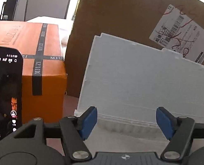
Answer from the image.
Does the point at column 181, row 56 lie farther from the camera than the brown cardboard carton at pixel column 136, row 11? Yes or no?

no

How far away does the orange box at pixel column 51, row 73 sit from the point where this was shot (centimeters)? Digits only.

22.4

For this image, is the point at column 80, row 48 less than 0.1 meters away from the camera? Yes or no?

no

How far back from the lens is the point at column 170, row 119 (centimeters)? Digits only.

9.8

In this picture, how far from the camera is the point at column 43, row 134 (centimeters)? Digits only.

8.4

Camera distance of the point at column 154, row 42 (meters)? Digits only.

0.265

